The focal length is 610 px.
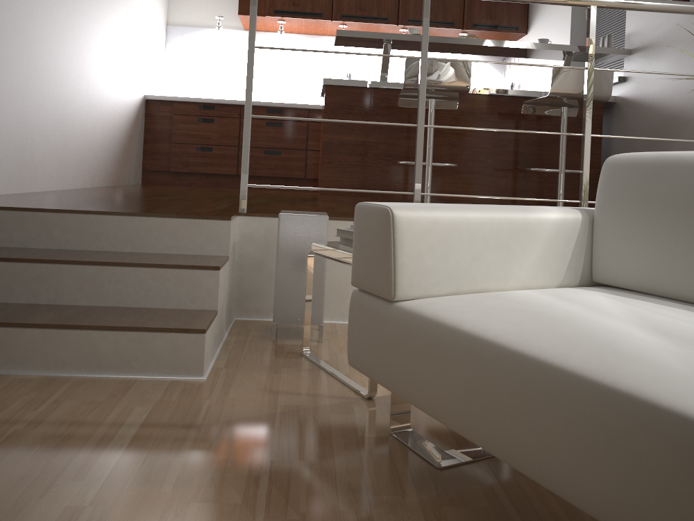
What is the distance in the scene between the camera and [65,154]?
12.1ft

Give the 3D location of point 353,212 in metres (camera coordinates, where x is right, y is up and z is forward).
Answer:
(0.03, 0.23, 2.95)

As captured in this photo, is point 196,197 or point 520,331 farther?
point 196,197

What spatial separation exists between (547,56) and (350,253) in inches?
107

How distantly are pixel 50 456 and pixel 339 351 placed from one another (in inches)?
42.3

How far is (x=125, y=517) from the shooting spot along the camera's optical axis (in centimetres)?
119

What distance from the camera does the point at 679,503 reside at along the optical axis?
0.78 m

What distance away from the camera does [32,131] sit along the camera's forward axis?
3.21m

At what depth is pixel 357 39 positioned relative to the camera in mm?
3650

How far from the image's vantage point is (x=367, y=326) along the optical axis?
140 cm

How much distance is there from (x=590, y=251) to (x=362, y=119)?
8.04 ft

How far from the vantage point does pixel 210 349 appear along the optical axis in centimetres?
204

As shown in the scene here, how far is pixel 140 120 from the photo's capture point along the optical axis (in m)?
5.24

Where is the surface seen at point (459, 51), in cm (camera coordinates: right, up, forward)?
(74, 136, 383)

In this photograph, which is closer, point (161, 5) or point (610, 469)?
point (610, 469)

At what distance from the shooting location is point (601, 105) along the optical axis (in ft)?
12.8

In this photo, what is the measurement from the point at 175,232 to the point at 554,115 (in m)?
2.50

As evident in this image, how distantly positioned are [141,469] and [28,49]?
259 cm

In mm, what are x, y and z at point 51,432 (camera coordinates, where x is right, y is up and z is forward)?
(-696, -398, 1512)

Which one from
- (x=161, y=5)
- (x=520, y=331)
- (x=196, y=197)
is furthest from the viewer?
(x=161, y=5)

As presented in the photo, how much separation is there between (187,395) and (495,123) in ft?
9.29

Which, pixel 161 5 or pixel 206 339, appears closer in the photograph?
pixel 206 339

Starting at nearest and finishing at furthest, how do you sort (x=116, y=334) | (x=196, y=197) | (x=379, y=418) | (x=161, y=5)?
(x=379, y=418), (x=116, y=334), (x=196, y=197), (x=161, y=5)
